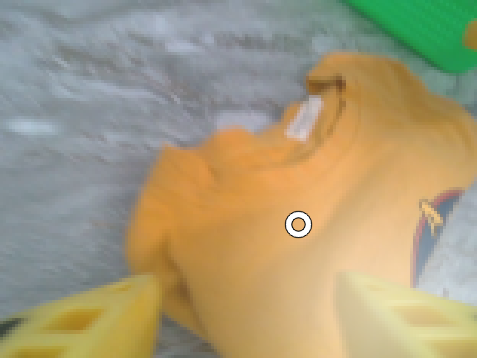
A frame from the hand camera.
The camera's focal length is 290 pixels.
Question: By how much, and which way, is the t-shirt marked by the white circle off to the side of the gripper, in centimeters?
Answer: 3.2 right

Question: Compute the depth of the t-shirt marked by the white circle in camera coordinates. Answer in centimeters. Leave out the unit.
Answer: 18.0

